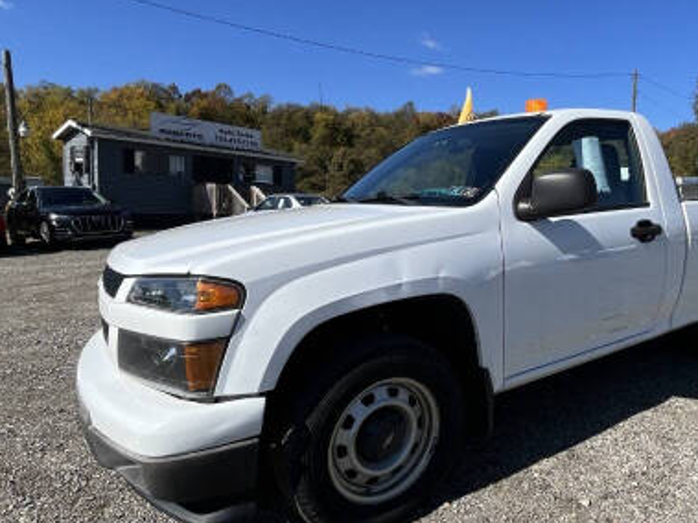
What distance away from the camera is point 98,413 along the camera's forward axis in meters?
2.20

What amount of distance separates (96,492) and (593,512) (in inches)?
92.5

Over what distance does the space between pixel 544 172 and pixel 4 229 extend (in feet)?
45.4

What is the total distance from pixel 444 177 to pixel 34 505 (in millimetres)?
2536

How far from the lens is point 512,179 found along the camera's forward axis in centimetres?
255

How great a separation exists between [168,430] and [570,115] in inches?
98.7

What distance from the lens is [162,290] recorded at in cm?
211

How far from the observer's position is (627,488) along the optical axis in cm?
240

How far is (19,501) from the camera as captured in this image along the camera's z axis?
2814mm

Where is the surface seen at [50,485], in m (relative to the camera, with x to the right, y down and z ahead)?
(-1.43, 1.10, 2.95)

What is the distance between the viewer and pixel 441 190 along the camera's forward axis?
9.22 ft

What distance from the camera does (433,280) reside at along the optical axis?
87.9 inches

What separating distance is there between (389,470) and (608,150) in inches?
88.7

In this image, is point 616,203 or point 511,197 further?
point 616,203

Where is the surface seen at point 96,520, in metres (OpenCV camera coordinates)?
(-1.09, 1.15, 2.62)

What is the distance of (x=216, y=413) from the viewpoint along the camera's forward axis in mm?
1942

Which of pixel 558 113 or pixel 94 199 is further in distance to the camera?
pixel 94 199

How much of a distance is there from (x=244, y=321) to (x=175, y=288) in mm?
292

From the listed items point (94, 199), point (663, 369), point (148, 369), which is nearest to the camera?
point (148, 369)

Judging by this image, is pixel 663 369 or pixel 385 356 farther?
pixel 663 369

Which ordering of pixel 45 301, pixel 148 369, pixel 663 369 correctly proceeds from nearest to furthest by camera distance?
1. pixel 148 369
2. pixel 663 369
3. pixel 45 301

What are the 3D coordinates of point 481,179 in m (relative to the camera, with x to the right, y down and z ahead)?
(0.69, -0.42, 2.68)

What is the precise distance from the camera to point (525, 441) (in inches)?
116
